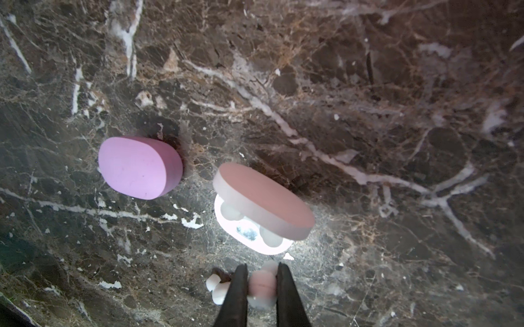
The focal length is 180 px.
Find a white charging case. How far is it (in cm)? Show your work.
Position in the image: (261, 214)
Edges: (213, 184), (302, 239)
Apparent size = √((302 − 213)² + (239 − 184)²) = 105 px
Real size ≈ 5.0 cm
Distance = focal length × real size / apparent size = 180 × 5.0 / 105 = 8.6 cm
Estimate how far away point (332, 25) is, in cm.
10.8
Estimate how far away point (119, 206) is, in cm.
17.6
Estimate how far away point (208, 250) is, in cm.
16.1
